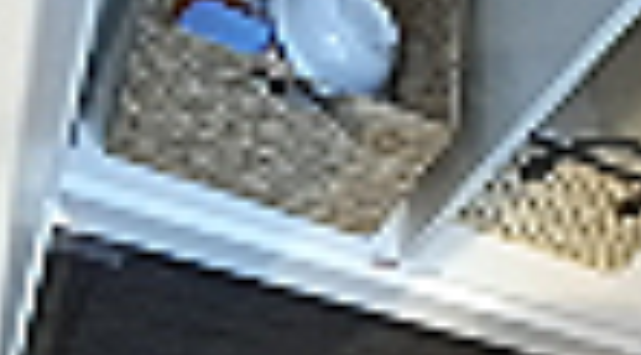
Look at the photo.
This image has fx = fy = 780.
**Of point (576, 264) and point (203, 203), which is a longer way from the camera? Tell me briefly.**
That's point (576, 264).

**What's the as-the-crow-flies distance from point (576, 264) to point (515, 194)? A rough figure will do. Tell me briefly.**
approx 0.17 metres

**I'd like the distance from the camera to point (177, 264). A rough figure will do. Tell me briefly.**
Somewhere near 0.89 metres.

